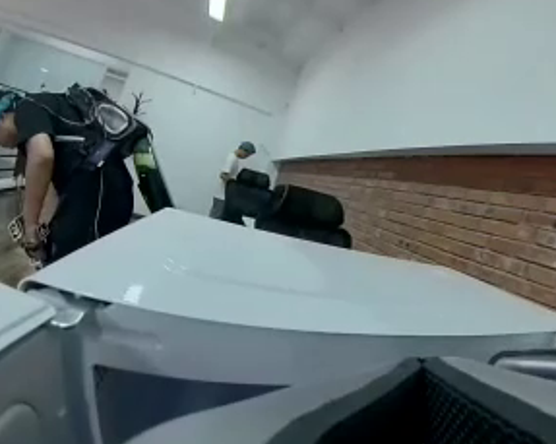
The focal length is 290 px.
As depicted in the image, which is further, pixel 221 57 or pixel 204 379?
pixel 221 57

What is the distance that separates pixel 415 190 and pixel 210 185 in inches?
141.33

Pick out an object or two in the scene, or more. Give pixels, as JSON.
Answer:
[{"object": "person", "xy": [57, 177]}]

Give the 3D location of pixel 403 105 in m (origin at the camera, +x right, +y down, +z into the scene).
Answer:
(0.632, -0.641, 1.413)

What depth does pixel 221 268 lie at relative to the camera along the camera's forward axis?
0.208 metres

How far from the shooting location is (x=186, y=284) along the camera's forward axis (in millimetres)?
167

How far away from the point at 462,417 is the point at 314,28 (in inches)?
161.30

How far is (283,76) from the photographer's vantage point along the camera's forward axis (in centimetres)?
445.5

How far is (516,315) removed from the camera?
20.6 centimetres

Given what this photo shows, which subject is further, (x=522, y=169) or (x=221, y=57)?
(x=221, y=57)

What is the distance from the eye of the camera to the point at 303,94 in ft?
12.661

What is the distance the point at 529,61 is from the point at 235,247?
111.1cm

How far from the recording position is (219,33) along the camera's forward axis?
4277 millimetres

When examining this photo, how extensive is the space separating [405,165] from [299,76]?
359.3cm

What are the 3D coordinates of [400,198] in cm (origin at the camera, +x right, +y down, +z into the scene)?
(63.4, -12.6, 146.9)

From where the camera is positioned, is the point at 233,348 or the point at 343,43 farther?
the point at 343,43

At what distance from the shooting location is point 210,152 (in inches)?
176.67

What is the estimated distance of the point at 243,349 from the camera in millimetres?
137
